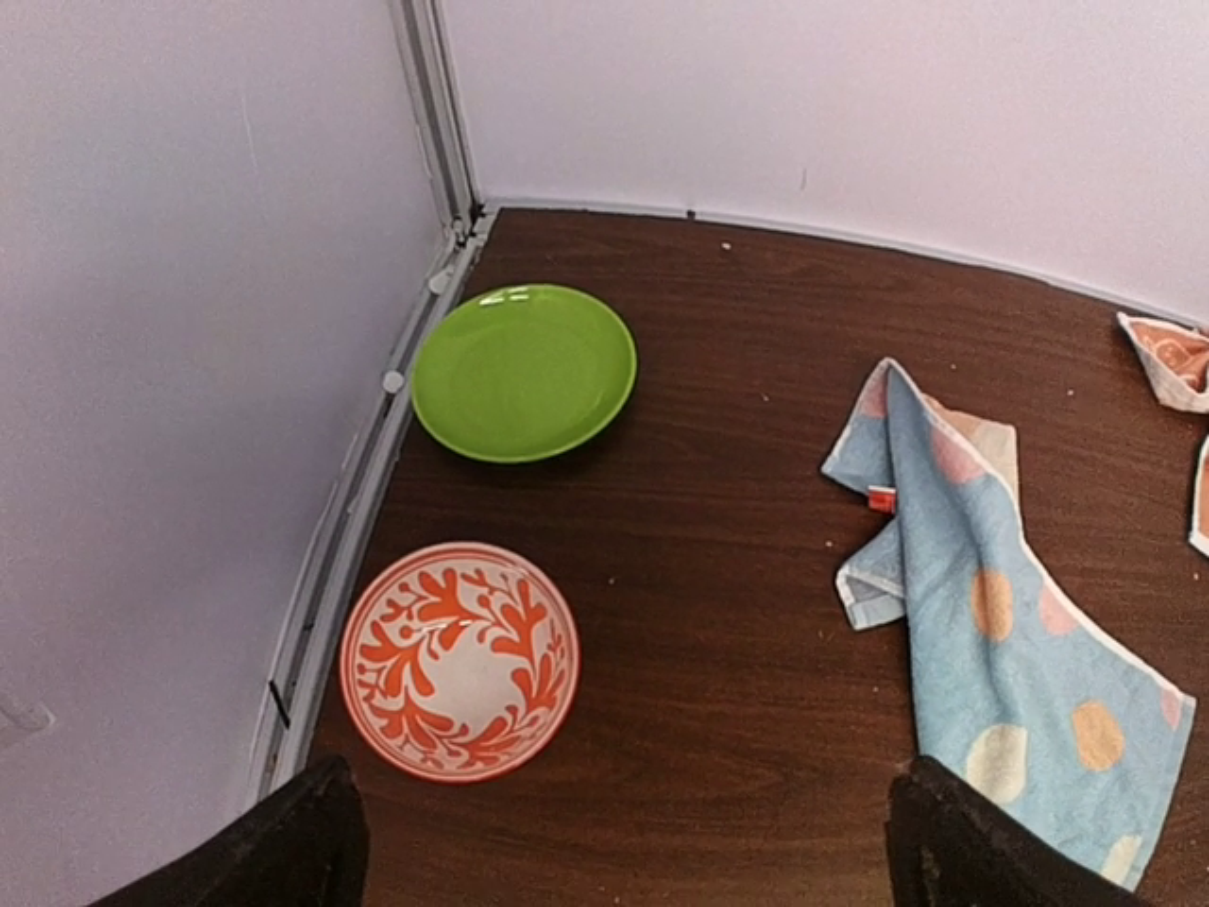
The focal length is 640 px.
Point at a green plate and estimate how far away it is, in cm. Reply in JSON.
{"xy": [526, 369], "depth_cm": 42.4}
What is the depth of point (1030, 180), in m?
0.436
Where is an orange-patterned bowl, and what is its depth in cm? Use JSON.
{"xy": [459, 652], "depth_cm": 32.0}
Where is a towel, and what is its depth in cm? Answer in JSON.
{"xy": [1060, 726], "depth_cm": 29.7}
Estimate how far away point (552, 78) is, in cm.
44.8
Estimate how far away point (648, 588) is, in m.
0.352
